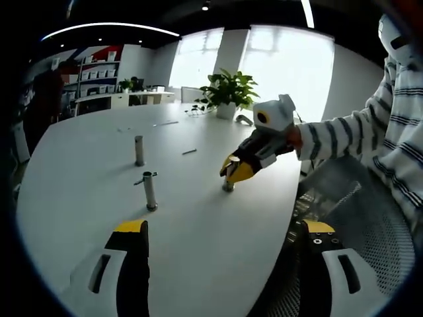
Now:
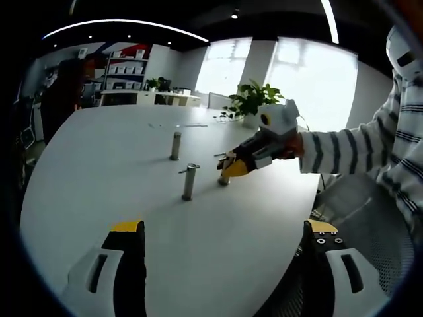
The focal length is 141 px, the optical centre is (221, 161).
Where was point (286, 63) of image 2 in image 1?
[259, 50]
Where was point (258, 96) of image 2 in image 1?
[229, 85]
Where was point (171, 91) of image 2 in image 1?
[145, 90]
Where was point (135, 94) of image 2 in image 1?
[109, 98]
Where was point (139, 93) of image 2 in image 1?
[112, 96]
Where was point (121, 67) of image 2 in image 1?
[94, 72]
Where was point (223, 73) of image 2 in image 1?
[196, 66]
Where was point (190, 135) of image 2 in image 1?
[159, 134]
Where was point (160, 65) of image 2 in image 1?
[133, 64]
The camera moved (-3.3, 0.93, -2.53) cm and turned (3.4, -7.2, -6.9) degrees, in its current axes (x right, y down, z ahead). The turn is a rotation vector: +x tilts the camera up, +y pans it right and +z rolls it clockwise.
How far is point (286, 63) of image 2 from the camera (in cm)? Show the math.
Match in image 1: (259, 50)
Lens distortion: too large to triangulate
Depth by eye: about 205.9 cm
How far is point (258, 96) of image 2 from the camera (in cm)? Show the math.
Match in image 1: (229, 85)
Lens distortion: too large to triangulate
Depth by eye: about 89.2 cm
